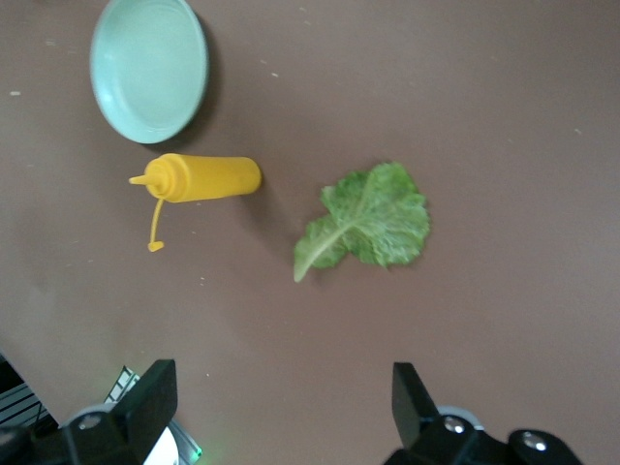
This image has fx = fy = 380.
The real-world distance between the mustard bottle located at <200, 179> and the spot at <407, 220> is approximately 8.6 inches.
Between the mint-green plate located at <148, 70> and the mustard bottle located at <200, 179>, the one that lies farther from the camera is the mint-green plate.
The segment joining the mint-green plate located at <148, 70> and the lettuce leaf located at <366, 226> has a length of 14.8 inches.
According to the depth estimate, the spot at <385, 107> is 15.8 inches from the camera.
